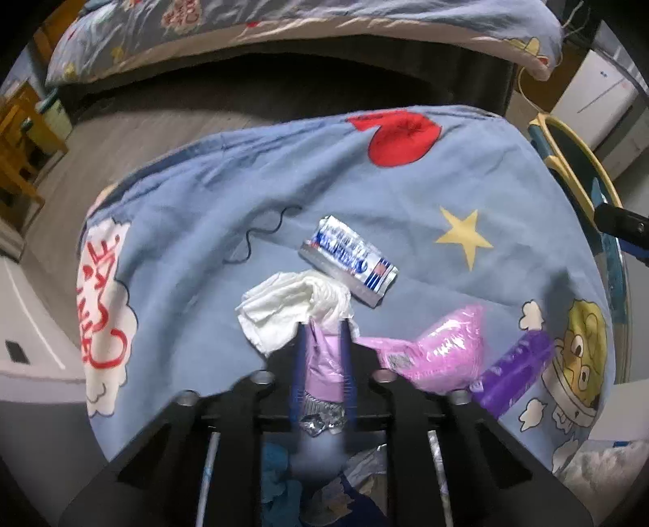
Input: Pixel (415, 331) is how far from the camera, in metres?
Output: Around 0.142m.
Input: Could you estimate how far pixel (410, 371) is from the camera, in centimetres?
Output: Around 10.7cm.
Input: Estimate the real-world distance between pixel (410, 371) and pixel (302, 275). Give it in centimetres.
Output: Around 7.5cm.
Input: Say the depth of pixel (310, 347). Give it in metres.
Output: Around 0.121m.
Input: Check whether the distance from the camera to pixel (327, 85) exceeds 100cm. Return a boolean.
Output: False
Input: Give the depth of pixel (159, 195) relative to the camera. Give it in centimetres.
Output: Around 14.7cm.
